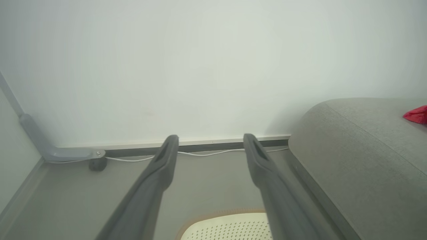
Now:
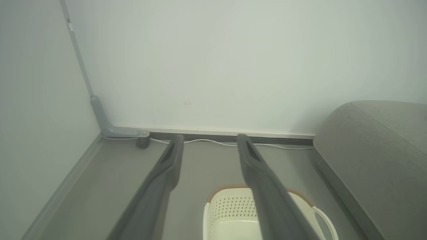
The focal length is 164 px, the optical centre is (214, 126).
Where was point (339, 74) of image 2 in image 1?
[310, 72]
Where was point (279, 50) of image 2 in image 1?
[247, 48]
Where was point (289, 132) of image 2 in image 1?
[264, 134]
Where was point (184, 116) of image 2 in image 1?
[145, 128]
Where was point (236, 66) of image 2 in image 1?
[200, 68]
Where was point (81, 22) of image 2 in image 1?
out of view
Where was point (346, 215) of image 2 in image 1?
[327, 220]
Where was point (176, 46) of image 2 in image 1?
[123, 46]
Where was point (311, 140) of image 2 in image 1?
[286, 140]
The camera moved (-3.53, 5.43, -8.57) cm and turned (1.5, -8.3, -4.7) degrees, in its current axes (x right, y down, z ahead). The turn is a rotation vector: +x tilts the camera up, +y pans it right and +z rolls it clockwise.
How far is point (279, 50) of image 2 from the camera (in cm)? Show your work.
In image 1: (247, 48)
Lens distortion: small
Corrected for the turn = (247, 48) rotated by (-1.5, 8.3, 4.7) degrees = (278, 54)
Shift in y = 54 − 50 = 4 px, too small to triangulate
Depth by eye ≈ 60.4 cm
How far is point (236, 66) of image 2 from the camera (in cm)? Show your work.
In image 1: (200, 68)
Lens distortion: small
Corrected for the turn = (200, 68) rotated by (-1.5, 8.3, 4.7) degrees = (228, 73)
Shift in x = 228 − 236 = -8 px, too small to triangulate
Depth by eye ≈ 63.6 cm
